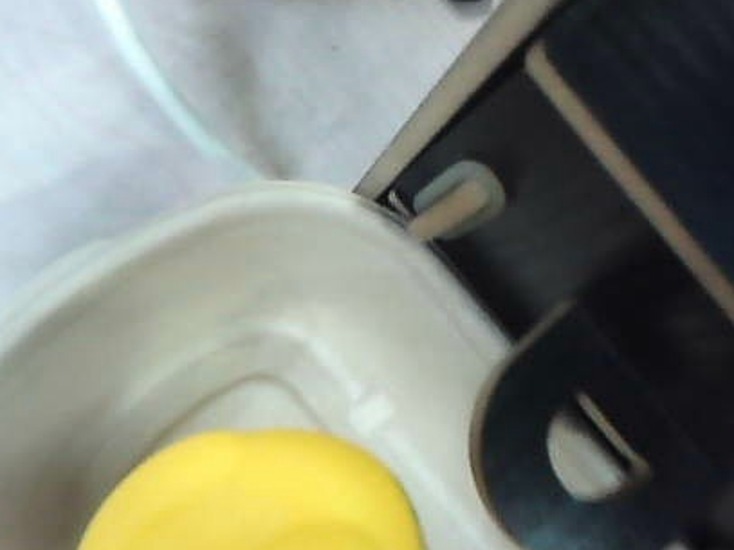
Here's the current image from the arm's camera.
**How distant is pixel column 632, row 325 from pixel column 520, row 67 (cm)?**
4.0 cm

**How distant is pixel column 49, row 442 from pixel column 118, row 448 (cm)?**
2.0 cm

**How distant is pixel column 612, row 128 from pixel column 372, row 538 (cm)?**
5.0 cm

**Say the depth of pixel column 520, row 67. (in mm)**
98 mm

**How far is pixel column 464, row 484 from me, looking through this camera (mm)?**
187 mm

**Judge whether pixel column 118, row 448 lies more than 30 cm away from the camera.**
nope

